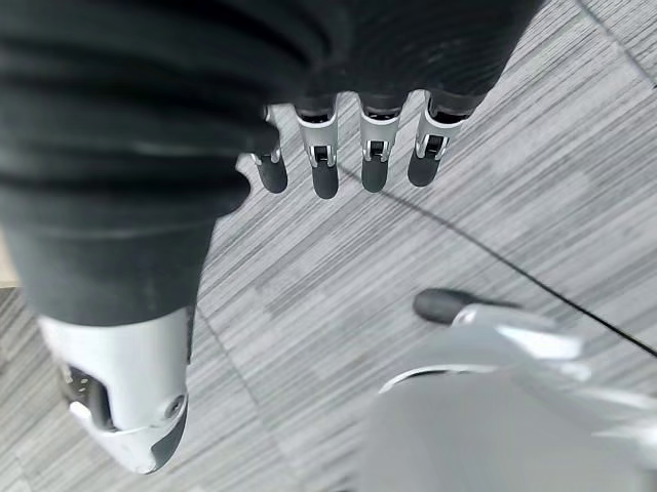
Quick one: depth of the spot at pixel (79, 50)?
1. 0.078 meters 2. 0.039 meters
Answer: 2
Quick one: depth of the spot at pixel (254, 413)?
1. 0.727 meters 2. 0.473 meters 3. 1.117 meters
Answer: 1
Quick one: depth of the spot at pixel (424, 288)?
1. 0.303 meters 2. 0.585 meters 3. 1.130 meters 4. 0.157 meters
Answer: 2
Quick one: depth of the spot at pixel (642, 304)?
1. 0.490 meters 2. 0.224 meters 3. 0.102 meters 4. 1.074 meters
Answer: 1
Quick one: depth of the spot at pixel (419, 29)?
1. 0.113 meters 2. 0.063 meters
Answer: 2
